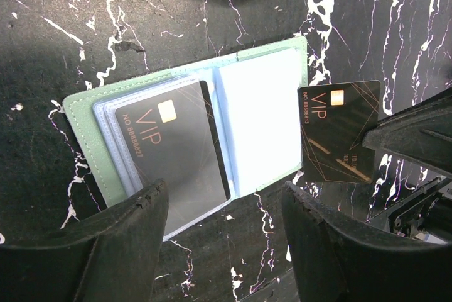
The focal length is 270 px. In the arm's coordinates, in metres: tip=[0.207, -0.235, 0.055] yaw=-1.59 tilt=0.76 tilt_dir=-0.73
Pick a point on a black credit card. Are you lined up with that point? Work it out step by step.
Black credit card: pixel (339, 106)
Going straight down, the gripper lands at: (201, 169)
Offset right in the image ≈ 0.100 m
Offset up in the image ≈ 0.035 m
Image right, in the arm's axes = (cos(yaw), sin(yaw)) = (cos(-1.59), sin(-1.59)) = (-0.019, -1.000)
Image up, in the arm's axes = (-sin(yaw), cos(yaw)) = (1.000, -0.019)
Move = offset right × image right + offset up × image up = 0.100 × (-0.019, -1.000) + 0.035 × (1.000, -0.019) = (0.033, -0.101) m
New position = tip + move = (0.207, -0.235) + (0.033, -0.101) = (0.240, -0.336) m
Distance to move = √(0.033² + (-0.101)²) = 0.106 m
Lined up (within 0.02 m)? 0.106 ≥ 0.02, so no
